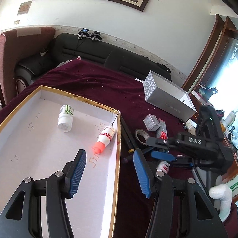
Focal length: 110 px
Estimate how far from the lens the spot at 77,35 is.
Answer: 117.4 centimetres.
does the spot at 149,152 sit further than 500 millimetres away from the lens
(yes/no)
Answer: No.
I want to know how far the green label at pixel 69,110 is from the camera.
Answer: 23.4 centimetres.
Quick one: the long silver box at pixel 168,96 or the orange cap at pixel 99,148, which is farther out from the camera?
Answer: The long silver box.
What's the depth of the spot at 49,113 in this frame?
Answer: 23.6 centimetres.
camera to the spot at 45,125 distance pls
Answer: 21.1 centimetres.
